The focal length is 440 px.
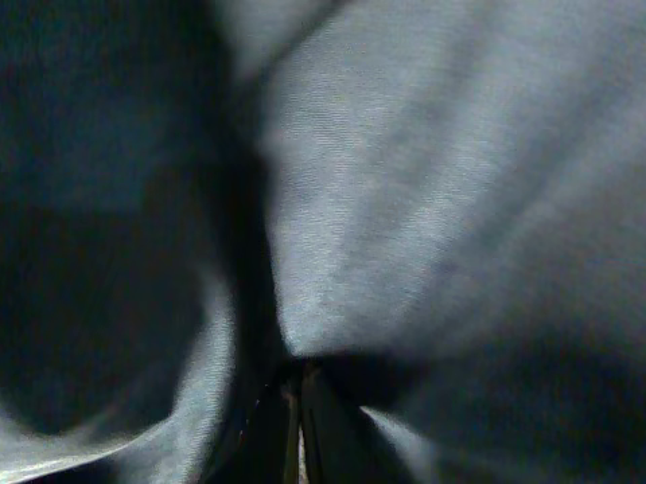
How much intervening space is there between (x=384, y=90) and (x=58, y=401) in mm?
126

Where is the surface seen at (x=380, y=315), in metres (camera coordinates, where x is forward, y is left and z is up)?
(0.109, -0.014, -0.018)

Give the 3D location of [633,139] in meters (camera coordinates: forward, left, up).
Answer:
(0.085, -0.058, 0.019)

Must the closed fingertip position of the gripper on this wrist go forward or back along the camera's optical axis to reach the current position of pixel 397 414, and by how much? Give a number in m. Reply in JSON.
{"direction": "forward", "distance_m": 0.020}

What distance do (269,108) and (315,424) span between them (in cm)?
6.7

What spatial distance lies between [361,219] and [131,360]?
0.075m

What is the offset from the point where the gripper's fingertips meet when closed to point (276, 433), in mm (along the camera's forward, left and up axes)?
(-28, 1, 5)

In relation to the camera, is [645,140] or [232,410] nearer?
[645,140]

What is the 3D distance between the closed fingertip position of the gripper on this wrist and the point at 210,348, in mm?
29

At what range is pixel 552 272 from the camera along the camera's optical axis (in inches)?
3.88

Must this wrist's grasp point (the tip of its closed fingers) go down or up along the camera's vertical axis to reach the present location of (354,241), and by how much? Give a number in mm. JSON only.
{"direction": "up", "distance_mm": 35}

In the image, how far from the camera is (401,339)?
0.361 ft

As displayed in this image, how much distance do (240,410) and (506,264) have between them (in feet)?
0.243

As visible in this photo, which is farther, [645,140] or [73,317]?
[73,317]

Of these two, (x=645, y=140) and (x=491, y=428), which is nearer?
(x=645, y=140)

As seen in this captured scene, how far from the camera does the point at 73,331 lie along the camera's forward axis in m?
0.119

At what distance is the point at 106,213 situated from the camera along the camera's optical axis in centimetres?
11.1

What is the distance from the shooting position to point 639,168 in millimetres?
86

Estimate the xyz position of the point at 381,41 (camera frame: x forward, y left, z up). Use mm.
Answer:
(88, -12, 40)

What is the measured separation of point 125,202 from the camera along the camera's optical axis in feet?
0.360

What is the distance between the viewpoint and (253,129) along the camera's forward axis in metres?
0.101

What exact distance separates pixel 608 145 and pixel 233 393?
0.099 metres

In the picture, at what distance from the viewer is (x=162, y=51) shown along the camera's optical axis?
10.0cm

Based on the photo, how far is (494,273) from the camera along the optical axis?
4.08 inches

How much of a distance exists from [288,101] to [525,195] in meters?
0.056
